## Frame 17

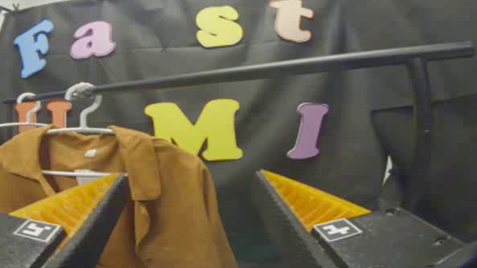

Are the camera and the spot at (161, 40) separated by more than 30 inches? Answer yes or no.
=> yes
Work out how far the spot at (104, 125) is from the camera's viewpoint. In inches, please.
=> In camera coordinates, the spot at (104, 125) has a depth of 45.7 inches.
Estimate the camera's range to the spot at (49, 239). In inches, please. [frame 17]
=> The picture puts the spot at (49, 239) at a depth of 2.6 inches.
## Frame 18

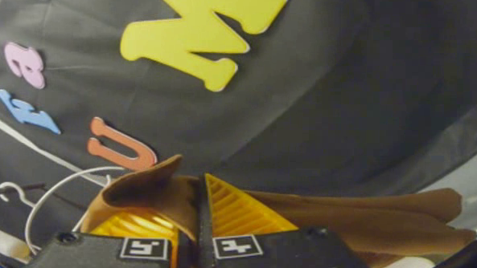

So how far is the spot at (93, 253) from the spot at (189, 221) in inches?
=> Going straight from the spot at (93, 253) to the spot at (189, 221) covers 1.8 inches.
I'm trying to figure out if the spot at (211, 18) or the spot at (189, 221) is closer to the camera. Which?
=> From the camera's viewpoint, the closer of the spot at (211, 18) and the spot at (189, 221) is the spot at (189, 221).
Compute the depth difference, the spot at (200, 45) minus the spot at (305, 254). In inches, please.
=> The spot at (200, 45) is more remote from the camera than the spot at (305, 254) by 22.3 inches.
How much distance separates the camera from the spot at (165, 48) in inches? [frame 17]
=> The range from the camera to the spot at (165, 48) is 46.9 inches.
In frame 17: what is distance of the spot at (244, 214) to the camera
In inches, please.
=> The camera's distance to the spot at (244, 214) comes out to 43.4 inches.
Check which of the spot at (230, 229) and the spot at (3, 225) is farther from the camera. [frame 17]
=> Between the spot at (230, 229) and the spot at (3, 225), the greater distance from the camera belongs to the spot at (230, 229).
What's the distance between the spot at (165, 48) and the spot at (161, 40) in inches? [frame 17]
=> The estimated distance from the spot at (161, 40) to the spot at (165, 48) is 2.5 inches.
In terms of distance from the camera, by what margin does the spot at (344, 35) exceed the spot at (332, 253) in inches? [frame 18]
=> The depth of the spot at (344, 35) exceeds that of the spot at (332, 253) by 18.9 inches.
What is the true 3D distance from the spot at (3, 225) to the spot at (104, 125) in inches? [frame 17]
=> distance from the spot at (3, 225) to the spot at (104, 125) is roughly 48.6 inches
